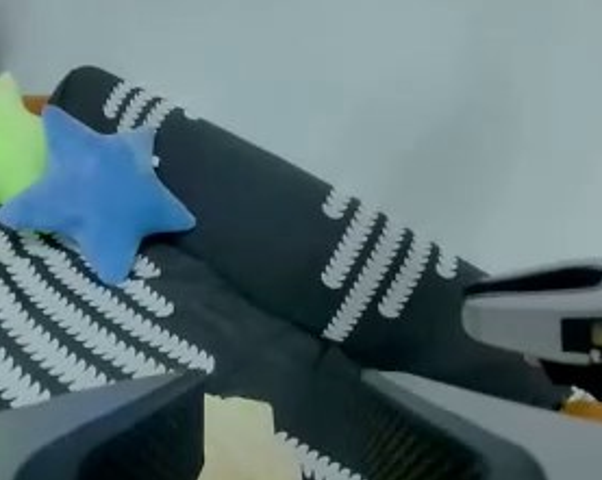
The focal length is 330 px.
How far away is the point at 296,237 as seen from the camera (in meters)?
0.608

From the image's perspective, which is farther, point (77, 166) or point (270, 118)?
point (270, 118)

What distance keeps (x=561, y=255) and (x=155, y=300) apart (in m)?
0.755

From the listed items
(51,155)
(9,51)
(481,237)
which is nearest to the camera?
(51,155)

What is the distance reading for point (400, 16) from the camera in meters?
0.497

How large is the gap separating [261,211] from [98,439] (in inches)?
22.12

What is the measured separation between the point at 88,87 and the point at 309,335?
777 millimetres

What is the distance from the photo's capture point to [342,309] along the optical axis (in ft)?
1.979

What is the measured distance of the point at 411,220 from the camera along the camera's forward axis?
23.64 inches

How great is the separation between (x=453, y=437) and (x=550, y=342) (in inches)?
4.71

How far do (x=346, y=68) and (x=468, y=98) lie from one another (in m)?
0.223

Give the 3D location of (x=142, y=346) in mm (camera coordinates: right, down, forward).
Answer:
(-245, 170, 469)

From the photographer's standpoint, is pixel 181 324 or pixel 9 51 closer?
pixel 181 324

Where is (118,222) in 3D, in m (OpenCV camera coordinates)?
(-0.319, -0.028, 0.524)

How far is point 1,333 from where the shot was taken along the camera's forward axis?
35.9 cm

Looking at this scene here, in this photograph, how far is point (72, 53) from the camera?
693 millimetres

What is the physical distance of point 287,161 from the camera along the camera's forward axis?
0.632m

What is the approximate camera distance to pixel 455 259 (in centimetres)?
59.8

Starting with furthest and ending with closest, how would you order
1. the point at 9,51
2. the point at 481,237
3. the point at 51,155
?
the point at 9,51, the point at 481,237, the point at 51,155

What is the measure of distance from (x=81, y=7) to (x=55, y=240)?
65.6 centimetres

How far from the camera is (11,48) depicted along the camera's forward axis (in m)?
0.748

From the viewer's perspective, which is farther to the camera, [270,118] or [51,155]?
[270,118]

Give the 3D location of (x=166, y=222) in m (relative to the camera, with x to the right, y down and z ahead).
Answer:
(-0.260, -0.032, 0.601)
